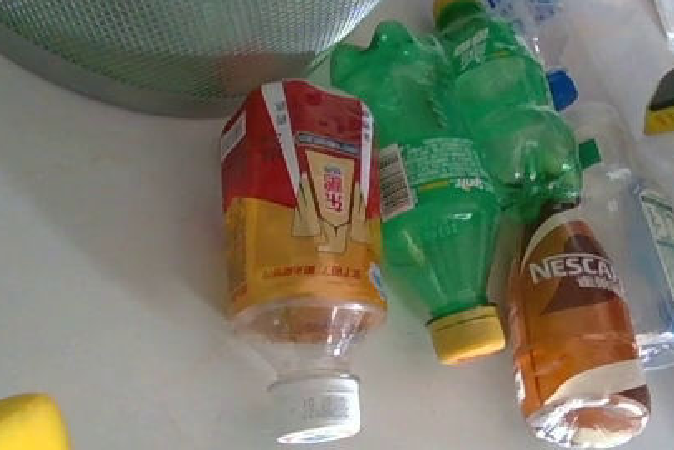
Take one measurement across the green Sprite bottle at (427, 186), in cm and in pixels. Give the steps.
Physical size ≈ 16.1 cm
Endpoints: (381, 24), (477, 356)
Size in the image = √((477 - 381)² + (356 - 24)²) = 346 px
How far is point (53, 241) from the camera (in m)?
0.233
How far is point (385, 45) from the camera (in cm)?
31.2
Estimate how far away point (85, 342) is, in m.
0.223
